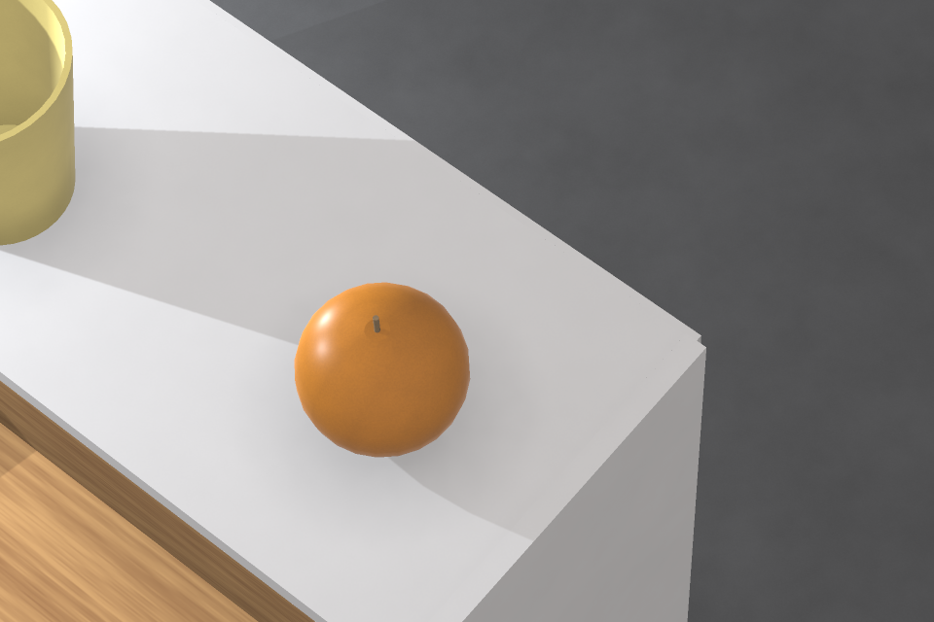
### For point <638, 598> and point <617, 108>, which is farther from the camera?
Point <617, 108>

### I need to know: is point <615, 334> over 2 metres from the camera?
No

### What distance is point <678, 576> from the camera at (m)?
1.5 metres

### Looking at this photo, what's the depth of point <220, 85> (m)?
1.4 metres

### Let me check the distance from point <638, 598> to point <615, 334>. I need it in m.
0.2 metres

### I want to know how far point <617, 108> is from point <10, 584>. I need it in m.
0.5 metres

### Check whether the distance from the camera to point <184, 38> is below 2.5 metres.
Yes

